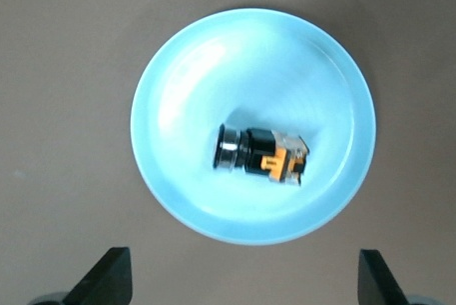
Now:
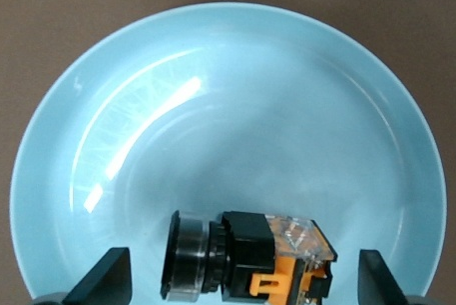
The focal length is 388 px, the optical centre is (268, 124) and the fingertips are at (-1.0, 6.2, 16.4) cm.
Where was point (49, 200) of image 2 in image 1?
[149, 115]
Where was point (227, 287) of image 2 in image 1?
[248, 164]
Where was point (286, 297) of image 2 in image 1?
[280, 172]
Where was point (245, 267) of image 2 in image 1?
[259, 153]
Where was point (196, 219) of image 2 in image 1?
[233, 129]
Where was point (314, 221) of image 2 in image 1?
[300, 136]
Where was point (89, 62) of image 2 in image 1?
[175, 40]
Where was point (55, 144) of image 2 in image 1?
[153, 85]
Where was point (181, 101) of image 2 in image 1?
[225, 62]
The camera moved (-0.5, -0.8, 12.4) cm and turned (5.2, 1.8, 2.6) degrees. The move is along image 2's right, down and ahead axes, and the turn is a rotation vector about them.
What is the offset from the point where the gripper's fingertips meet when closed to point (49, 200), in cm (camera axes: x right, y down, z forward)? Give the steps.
Match in image 1: (149, 115)
Lens distortion: small
Corrected for the turn = (149, 115) rotated by (-5.2, -1.8, -2.6) degrees = (136, 156)
Disparity in x = 136 - 49 = 87 px
Pixels from centre = 136 - 268 = -132 px
Depth = (focal length × move right - pixels from centre × move ahead) / disparity = (388 × (-0.5) - (-132) × 12.4) / 87 = (-194 - (-1636.8)) / 87 = 1442.8 / 87 = 16.6 cm
Right of the camera = (x - centre x) × depth / focal length = (49 - 268) × 16.6 / 388 = -9.4 cm
Down from the camera = (y - centre y) × depth / focal length = (200 - 124) × 16.6 / 388 = 3.3 cm
From the fingertips = (right, down, depth) - fingertips = (-9.4, 3.3, 16.6) - (-1.0, 6.2, 16.4) = (-8.4, -2.9, 0.2) cm
Between the fingers? no
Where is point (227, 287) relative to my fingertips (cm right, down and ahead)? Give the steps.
Match in image 1: (248, 164)
Lens distortion: small
Corrected for the turn = (248, 164) rotated by (-5.2, -1.8, -2.6) degrees = (238, 201)
Disparity in y = 201 - 287 = -86 px
Pixels from centre = 201 - 124 = 77 px
Depth = (focal length × move down - pixels from centre × move ahead) / disparity = (388 × (-0.8) - 77 × 12.4) / (-86) = (-310.4 - 954.8) / (-86) = -1265.2 / (-86) = 14.7 cm
Right of the camera = (x - centre x) × depth / focal length = (227 - 268) × 14.7 / 388 = -1.6 cm
Down from the camera = (y - centre y) × depth / focal length = (287 - 124) × 14.7 / 388 = 6.2 cm
From the fingertips = (right, down, depth) - fingertips = (-1.6, 6.2, 14.7) - (-1.0, 6.2, 16.4) = (-0.6, 0.0, -1.7) cm
Between the fingers? yes
